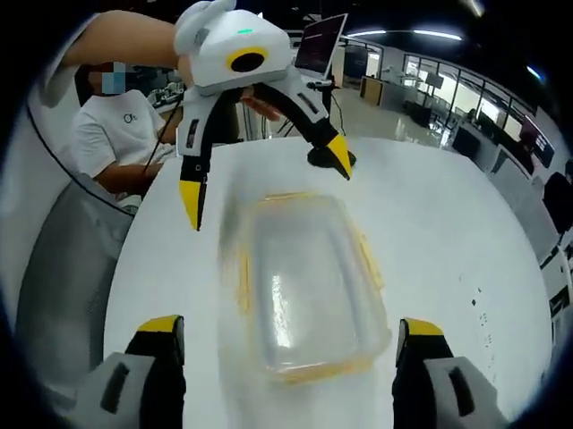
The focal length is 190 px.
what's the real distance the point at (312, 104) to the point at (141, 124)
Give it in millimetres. 789
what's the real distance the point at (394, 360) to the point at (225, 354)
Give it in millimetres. 193
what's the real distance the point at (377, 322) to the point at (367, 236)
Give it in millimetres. 127
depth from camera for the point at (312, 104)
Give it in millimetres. 150
